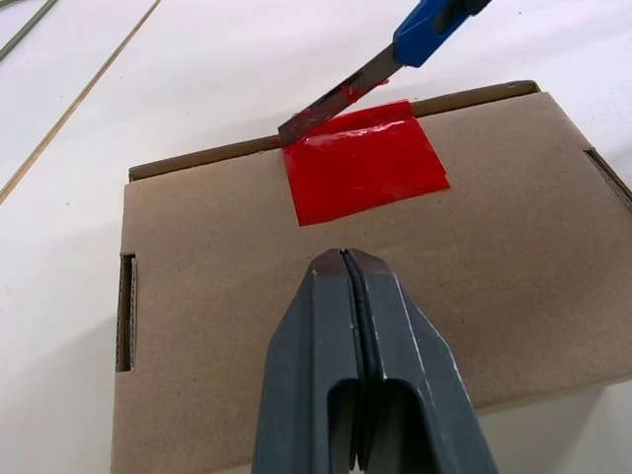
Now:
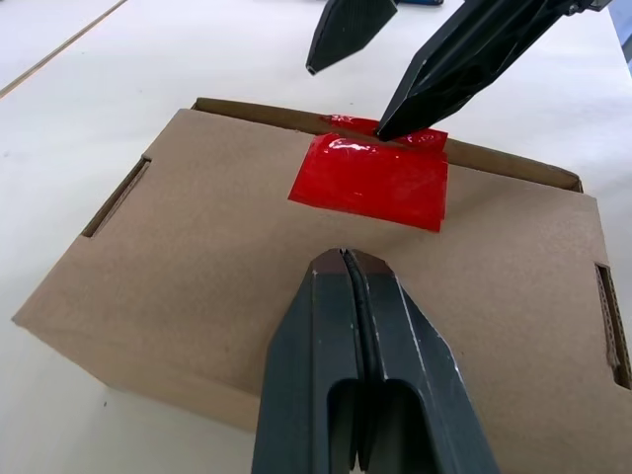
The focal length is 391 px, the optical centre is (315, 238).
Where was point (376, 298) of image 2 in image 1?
on the gripper
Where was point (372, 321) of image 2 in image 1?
on the gripper
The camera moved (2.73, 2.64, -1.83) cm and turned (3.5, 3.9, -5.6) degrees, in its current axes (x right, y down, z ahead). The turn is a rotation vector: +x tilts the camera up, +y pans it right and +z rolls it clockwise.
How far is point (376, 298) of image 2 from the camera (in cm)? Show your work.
Match in image 1: it moves with the camera, so can't triangulate
Depth by eye ≈ 7.4 cm
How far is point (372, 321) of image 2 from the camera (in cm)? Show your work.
Match in image 1: it moves with the camera, so can't triangulate
Depth by eye ≈ 6.6 cm
